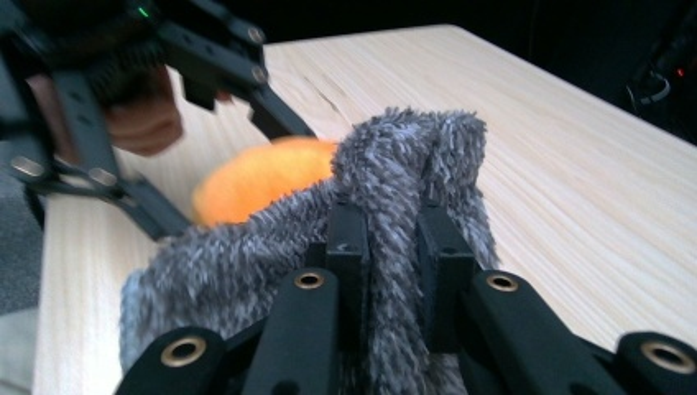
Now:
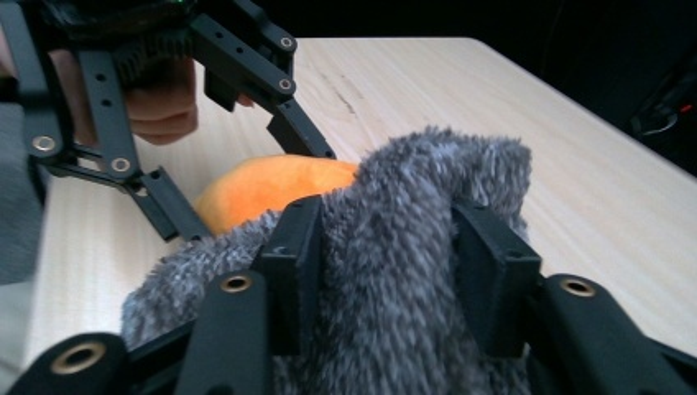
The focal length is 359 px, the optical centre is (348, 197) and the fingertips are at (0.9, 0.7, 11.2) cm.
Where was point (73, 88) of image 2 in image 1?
[53, 111]
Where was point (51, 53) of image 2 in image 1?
[29, 80]
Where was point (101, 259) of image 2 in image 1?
[99, 274]
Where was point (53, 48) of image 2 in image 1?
[29, 75]
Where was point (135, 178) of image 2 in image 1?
[118, 187]
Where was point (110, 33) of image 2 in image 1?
[78, 51]
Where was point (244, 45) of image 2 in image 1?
[213, 44]
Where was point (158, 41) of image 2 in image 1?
[131, 55]
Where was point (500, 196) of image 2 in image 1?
[461, 169]
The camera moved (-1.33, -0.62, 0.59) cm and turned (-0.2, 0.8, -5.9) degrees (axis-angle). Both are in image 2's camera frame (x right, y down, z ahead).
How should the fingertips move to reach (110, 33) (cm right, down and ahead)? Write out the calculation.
Same point in image 1: (78, 51)
Lens distortion: small
With the camera's turn undone = (78, 51) rotated by (0.2, -0.8, 5.9) degrees = (86, 20)
Parallax in x = 86 - 110 = -24 px
Pixels from centre = 86 - 348 = -262 px
Depth = (focal length * move right - pixels from centre * move ahead) / parallax = (359 * (-1.33) - (-262) * 0.59) / (-24) = (-477.47 - (-154.58)) / (-24) = -322.89 / (-24) = 13.5 cm
Right of the camera = (x - centre x) * depth / focal length = (110 - 348) * 13.5 / 359 = -8.9 cm
Down from the camera = (y - centre y) * depth / focal length = (33 - 197) * 13.5 / 359 = -6.2 cm
From the fingertips = (right, down, depth) - fingertips = (-8.9, -6.2, 13.5) - (0.9, 0.7, 11.2) = (-9.8, -6.9, 2.3) cm
Between the fingers? no
